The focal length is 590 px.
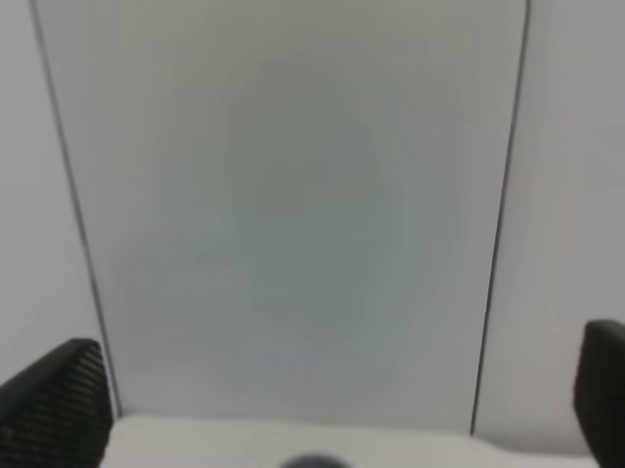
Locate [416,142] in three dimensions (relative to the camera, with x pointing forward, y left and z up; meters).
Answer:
(0.474, -0.083, 0.070)

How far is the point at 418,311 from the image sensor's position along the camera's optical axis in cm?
53.7

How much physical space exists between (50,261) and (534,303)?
435 mm

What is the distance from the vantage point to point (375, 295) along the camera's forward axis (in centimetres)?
53.7

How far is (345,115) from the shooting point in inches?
18.63

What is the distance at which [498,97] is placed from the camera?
17.68 inches

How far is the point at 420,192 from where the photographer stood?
19.30 inches

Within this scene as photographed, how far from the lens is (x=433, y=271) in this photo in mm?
517

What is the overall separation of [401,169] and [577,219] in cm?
14.5

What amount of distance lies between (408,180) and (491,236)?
0.274ft

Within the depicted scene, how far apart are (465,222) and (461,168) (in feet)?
0.157

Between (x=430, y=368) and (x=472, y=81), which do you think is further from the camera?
(x=430, y=368)

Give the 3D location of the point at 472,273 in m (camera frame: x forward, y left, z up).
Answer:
(0.512, -0.137, -0.037)

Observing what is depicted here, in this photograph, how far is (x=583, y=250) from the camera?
49.0 centimetres

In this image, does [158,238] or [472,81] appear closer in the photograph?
[472,81]

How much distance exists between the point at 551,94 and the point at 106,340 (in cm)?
47.0

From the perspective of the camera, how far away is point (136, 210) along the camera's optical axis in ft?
1.749

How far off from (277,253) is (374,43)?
7.86 inches

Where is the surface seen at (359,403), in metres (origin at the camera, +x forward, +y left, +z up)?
(0.605, -0.048, -0.176)

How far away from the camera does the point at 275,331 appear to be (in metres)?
0.572
